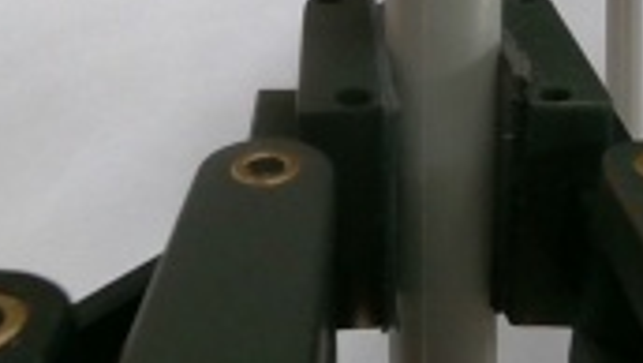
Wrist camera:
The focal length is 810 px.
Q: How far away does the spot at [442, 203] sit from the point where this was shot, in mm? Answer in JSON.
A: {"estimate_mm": 91}
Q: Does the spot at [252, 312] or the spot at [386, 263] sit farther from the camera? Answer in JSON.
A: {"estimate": "spot at [386, 263]"}
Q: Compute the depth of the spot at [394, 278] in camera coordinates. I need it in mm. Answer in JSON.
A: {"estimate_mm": 92}
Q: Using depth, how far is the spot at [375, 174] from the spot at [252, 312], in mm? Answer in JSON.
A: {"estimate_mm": 29}
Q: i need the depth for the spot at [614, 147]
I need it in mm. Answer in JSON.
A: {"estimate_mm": 80}
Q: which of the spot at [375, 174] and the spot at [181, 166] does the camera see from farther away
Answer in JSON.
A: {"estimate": "spot at [181, 166]"}
